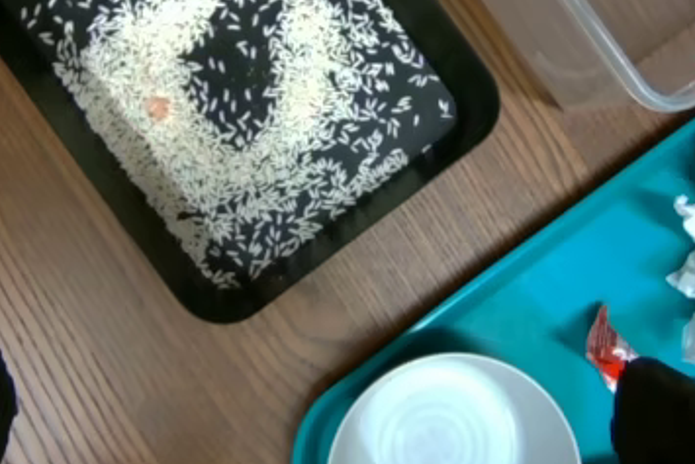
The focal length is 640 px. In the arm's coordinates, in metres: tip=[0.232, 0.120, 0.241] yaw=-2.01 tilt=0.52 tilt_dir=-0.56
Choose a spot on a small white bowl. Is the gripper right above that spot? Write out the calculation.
Small white bowl: at (455, 439)
Spot straight below the gripper: (279, 251)
Offset right in the picture ≈ 0.095 m
Offset up in the picture ≈ -0.099 m
Picture right, in the arm's axes = (cos(yaw), sin(yaw)) = (cos(-2.01), sin(-2.01)) = (-0.425, -0.905)
Picture up, in the arm's axes = (-sin(yaw), cos(yaw)) = (0.905, -0.425)
Move = offset right × picture right + offset up × picture up = 0.095 × (-0.425, -0.905) + (-0.099) × (0.905, -0.425) = (-0.130, -0.044) m
Target = tip + move = (0.232, 0.120) + (-0.130, -0.044) = (0.102, 0.076) m
Length of the move = √((-0.130)² + (-0.044)²) = 0.137 m
Lined up (within 0.02 m)? 0.137 ≥ 0.02, so no
